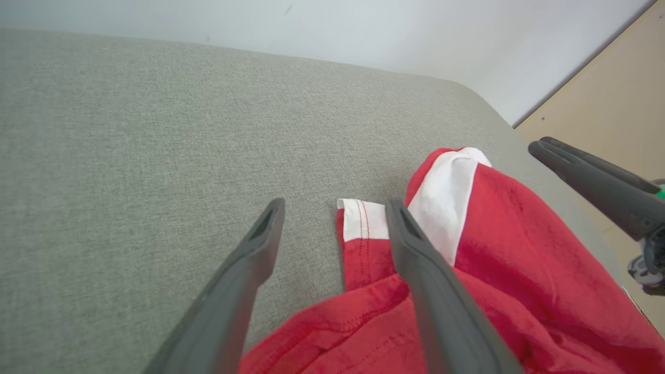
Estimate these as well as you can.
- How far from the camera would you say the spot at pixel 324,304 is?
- About 4.6 inches.
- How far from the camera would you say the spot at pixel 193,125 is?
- About 6.9 inches.
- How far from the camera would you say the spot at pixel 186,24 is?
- About 14.2 inches.
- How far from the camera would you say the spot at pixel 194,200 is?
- About 5.6 inches.
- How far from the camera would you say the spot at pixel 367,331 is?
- About 4.6 inches.
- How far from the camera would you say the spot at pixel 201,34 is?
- About 15.0 inches.
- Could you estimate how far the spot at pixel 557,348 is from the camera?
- About 4.4 inches.
